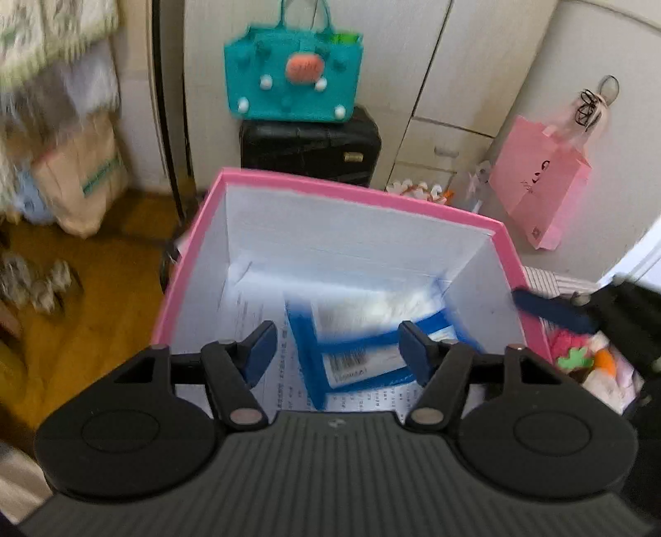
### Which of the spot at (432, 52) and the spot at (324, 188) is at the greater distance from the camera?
the spot at (432, 52)

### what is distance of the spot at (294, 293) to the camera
25 cm

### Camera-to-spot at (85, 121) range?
66 cm

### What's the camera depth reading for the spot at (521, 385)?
6 cm

